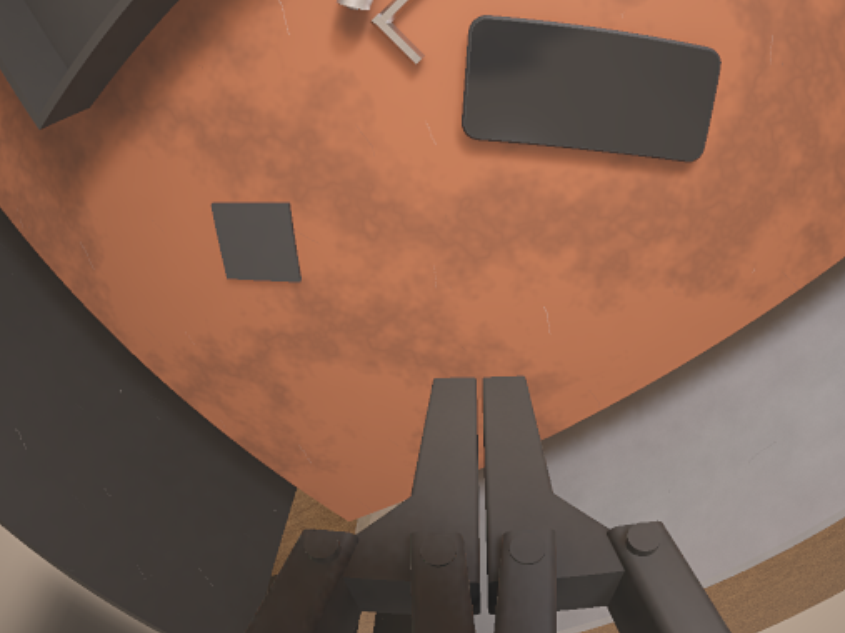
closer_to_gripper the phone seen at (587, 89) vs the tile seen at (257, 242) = phone
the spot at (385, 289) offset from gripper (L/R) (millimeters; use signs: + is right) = -57
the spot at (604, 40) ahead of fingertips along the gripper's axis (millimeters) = 201
